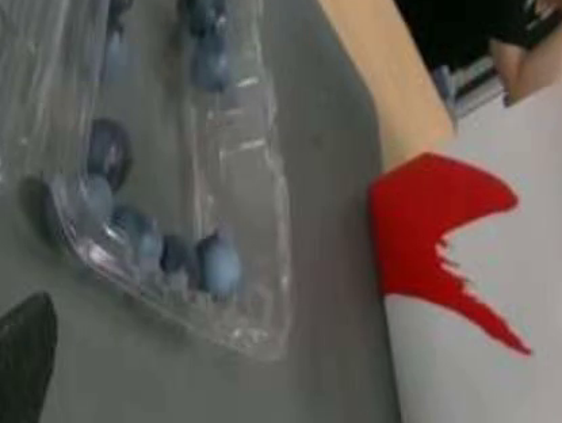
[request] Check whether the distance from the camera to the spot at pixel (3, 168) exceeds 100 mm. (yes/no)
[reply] Yes
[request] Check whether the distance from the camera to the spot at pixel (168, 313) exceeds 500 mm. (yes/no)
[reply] No
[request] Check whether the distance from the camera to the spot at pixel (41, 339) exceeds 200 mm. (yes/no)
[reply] No
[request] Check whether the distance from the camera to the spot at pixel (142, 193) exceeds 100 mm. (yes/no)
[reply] Yes
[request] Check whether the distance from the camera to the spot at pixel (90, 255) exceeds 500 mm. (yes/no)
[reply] No
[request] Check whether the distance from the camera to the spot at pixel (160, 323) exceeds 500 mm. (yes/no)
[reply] No
